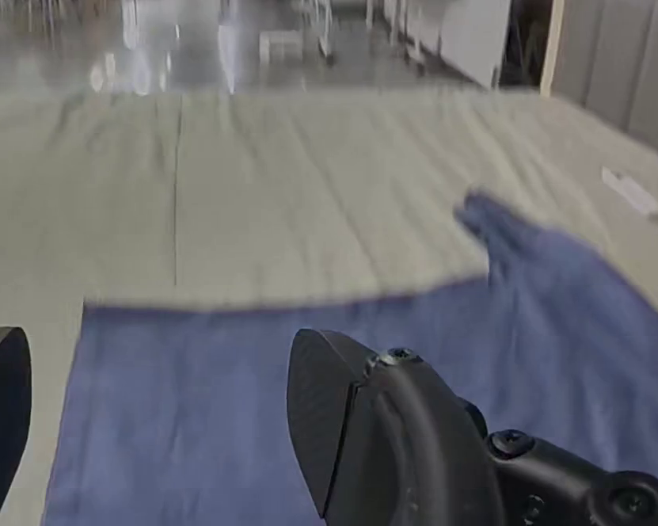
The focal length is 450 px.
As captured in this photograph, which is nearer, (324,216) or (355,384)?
(355,384)

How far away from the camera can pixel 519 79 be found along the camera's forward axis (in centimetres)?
356.3

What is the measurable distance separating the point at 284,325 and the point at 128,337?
0.143m

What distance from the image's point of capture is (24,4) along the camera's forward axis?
3.927 metres

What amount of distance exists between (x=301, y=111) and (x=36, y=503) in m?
0.819

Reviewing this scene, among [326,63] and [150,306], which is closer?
[150,306]

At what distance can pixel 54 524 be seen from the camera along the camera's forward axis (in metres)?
0.237

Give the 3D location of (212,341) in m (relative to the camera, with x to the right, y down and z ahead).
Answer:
(-0.099, 0.073, 0.398)

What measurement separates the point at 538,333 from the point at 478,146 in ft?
1.565

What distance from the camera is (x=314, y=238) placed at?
0.548m

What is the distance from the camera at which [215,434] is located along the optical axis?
1.077 feet

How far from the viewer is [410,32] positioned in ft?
13.027

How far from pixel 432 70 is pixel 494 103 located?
247.3 cm

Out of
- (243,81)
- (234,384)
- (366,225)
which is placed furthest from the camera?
(243,81)

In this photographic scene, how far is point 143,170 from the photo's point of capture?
0.614m

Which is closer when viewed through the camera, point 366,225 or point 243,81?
point 366,225

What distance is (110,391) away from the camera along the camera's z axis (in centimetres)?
33.0

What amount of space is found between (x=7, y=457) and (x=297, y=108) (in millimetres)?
894

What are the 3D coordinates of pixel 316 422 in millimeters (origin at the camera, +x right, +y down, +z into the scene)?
(-1, 38, 108)

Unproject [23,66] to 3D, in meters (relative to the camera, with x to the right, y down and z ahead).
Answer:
(-2.283, -1.441, 2.618)

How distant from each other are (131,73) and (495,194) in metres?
2.825

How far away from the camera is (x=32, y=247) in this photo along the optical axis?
1.419 feet

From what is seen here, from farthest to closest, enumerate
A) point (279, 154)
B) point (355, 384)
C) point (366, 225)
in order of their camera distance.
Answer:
point (279, 154)
point (366, 225)
point (355, 384)
